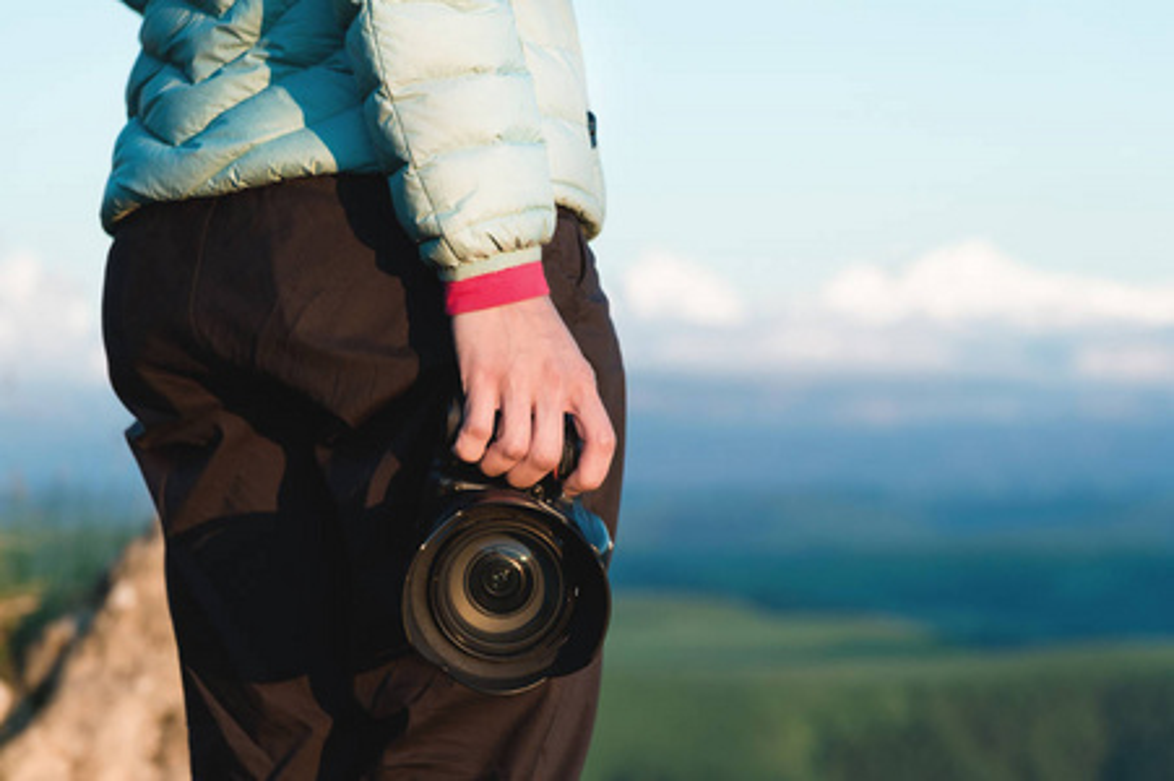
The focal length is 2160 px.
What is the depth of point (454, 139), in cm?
120.2
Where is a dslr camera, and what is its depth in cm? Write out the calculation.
Pixel: (506, 576)
Endpoints: (459, 404), (519, 691)
Size in the image = sqrt((519 - 459)**2 + (691 - 404)**2) = 293 px
Real size ~ 16.7 cm
Depth = focal length * real size / size in the image = 2160 * 16.7 / 293 = 123.1 cm
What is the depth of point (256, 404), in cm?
131.2
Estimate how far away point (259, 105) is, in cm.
125.3
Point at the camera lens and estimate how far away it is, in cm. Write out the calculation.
Pixel: (498, 592)
Endpoints: (441, 626), (558, 558)
Size in the image = sqrt((558 - 441)**2 + (626 - 558)**2) = 135 px
Real size ~ 7.8 cm
Depth = focal length * real size / size in the image = 2160 * 7.8 / 135 = 124.8 cm
